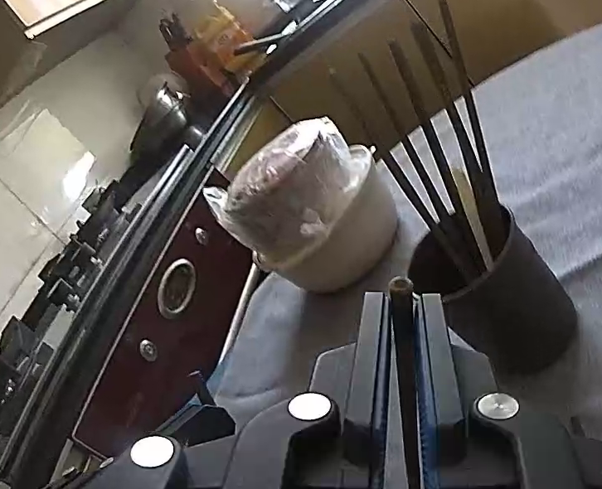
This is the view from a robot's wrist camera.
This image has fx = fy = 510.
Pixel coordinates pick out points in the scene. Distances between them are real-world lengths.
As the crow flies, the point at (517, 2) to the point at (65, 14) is 115.6 cm.
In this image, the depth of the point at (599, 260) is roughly 32.8 cm.
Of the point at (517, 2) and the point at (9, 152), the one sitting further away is the point at (9, 152).
